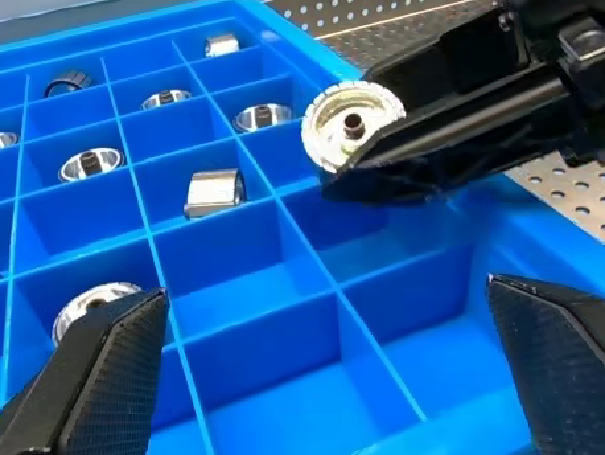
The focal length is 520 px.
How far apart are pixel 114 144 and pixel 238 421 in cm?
15.7

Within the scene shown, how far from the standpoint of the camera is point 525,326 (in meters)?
0.092

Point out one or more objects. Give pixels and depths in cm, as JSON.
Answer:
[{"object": "held roller", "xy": [352, 127], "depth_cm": 17.1}]

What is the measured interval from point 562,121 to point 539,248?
0.034 m

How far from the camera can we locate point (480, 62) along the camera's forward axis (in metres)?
0.182

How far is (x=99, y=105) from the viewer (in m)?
0.290

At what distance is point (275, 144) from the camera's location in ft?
0.810

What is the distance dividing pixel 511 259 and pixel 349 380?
0.211ft

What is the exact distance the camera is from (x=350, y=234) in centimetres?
22.7

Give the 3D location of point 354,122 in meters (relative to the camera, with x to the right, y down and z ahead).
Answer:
(0.017, -0.035, 0.174)

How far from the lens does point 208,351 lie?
15.3 cm

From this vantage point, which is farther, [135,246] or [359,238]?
[359,238]

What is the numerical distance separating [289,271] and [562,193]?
15.7cm

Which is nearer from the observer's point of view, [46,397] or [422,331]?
[46,397]

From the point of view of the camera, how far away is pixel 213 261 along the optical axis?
0.202 m

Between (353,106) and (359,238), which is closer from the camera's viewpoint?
(353,106)

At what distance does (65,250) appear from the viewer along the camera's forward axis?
9.02 inches

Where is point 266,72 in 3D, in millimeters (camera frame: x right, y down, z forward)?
(-22, -95, 318)
